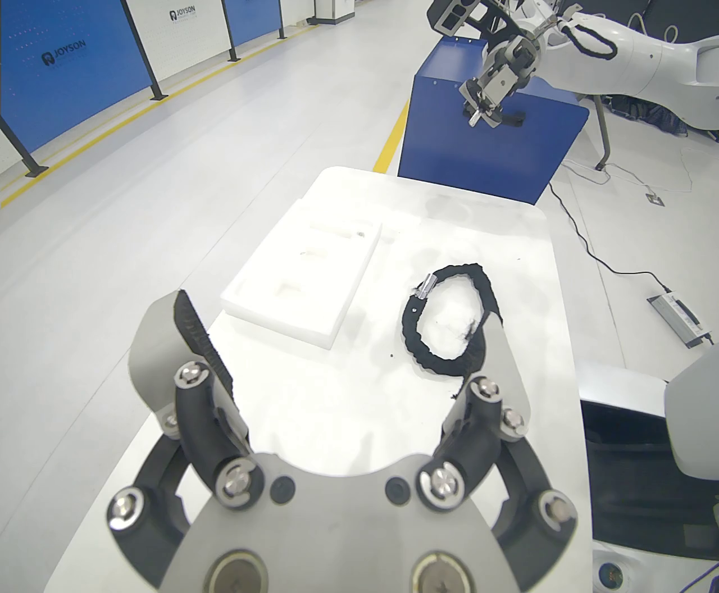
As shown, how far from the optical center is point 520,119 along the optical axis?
1.938 ft

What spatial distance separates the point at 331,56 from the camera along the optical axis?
11.311 ft

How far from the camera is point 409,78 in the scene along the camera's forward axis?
295.1 cm

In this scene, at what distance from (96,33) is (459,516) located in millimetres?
3683

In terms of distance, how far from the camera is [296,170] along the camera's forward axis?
1880 millimetres

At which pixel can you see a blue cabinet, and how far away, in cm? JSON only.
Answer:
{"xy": [482, 152], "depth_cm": 68.4}

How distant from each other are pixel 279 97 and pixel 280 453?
128.26 inches

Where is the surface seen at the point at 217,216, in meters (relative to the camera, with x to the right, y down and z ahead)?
(-0.768, -0.513, 1.605)

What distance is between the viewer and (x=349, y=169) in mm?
763

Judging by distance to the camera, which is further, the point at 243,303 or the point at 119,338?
the point at 119,338

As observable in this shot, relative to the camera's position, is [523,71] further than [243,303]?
No

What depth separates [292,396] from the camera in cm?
39.0

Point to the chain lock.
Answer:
(450,320)

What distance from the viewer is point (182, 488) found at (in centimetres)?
31.6

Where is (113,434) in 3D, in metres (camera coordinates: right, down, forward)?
(-0.839, 0.484, 0.923)

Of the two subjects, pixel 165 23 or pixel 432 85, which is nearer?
pixel 432 85

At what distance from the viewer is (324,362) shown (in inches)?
16.66

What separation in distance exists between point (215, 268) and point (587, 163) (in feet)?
9.423

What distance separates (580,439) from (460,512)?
45.8cm
